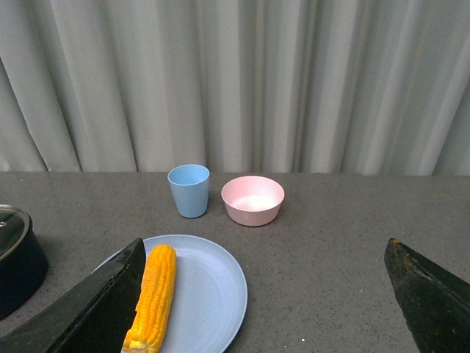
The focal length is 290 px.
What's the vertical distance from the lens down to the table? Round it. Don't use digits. fourteen inches
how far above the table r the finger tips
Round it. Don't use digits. eleven inches
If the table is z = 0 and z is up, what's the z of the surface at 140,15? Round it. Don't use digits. thirteen inches
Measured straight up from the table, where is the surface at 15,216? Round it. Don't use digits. three inches
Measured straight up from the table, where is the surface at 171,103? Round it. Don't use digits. seven inches
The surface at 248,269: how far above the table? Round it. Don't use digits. zero inches
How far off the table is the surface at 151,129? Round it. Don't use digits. four inches
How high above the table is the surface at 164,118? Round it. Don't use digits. six inches
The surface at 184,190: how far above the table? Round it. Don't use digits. three inches
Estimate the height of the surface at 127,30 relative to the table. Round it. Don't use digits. twelve inches
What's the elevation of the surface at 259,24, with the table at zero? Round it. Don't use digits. thirteen inches
